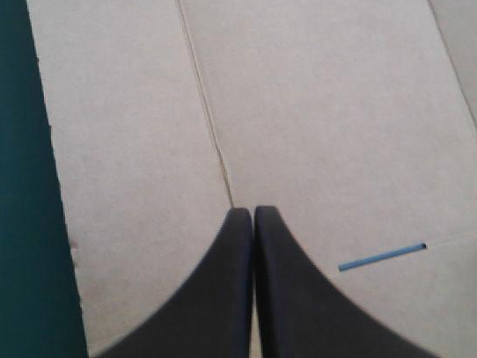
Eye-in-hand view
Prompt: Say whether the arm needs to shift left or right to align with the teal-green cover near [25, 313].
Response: left

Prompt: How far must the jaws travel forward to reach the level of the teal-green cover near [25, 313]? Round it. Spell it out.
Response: twelve centimetres

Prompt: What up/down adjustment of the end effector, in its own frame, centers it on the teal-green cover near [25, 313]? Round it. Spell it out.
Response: fourteen centimetres down

